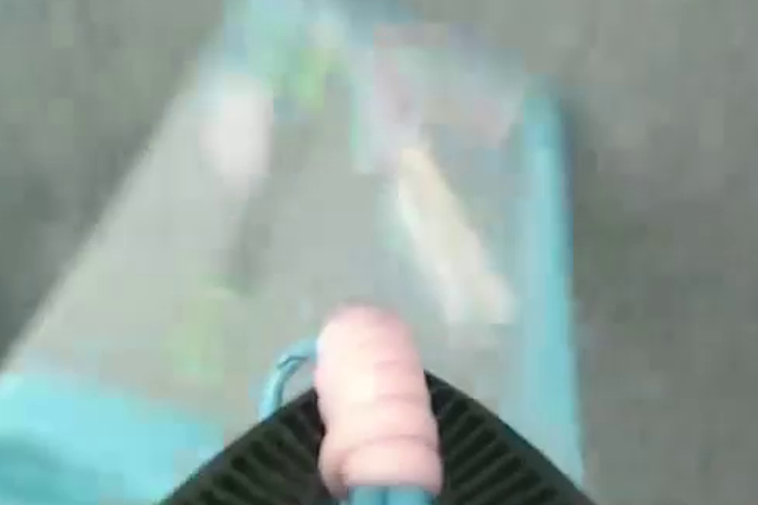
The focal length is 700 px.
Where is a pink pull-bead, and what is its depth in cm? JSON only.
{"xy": [380, 444], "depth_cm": 10.5}
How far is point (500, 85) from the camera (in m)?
0.31
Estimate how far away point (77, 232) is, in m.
0.29
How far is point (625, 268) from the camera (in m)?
0.31
